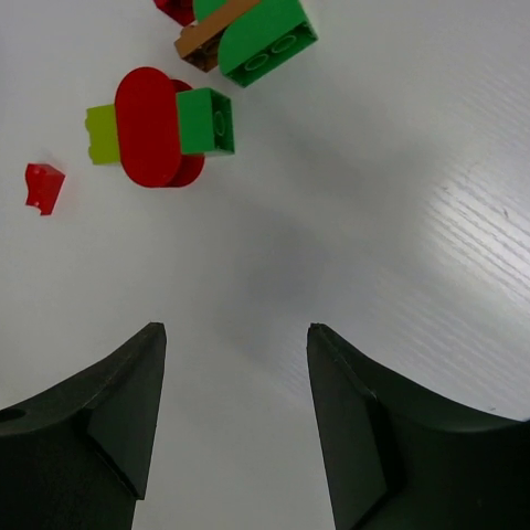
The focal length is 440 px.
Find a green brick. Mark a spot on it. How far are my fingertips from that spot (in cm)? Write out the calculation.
Where the fingertips would meet: pixel (235, 333), depth ≈ 14.9 cm
Green brick: pixel (204, 107), depth ≈ 22.0 cm
Ahead = object depth - fingertip depth = 22.0 - 14.9 = 7.1 cm
Right of the fingertips ≈ -1.7 cm
Down from the fingertips ≈ -10.4 cm
Total distance = sqrt(ahead^2 + right^2 + down^2) = sqrt(7.1^2 + (-1.7)^2 + (-10.4)^2) = 12.7 cm
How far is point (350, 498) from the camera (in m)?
0.095
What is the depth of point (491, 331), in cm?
22.0
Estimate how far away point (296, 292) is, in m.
0.252
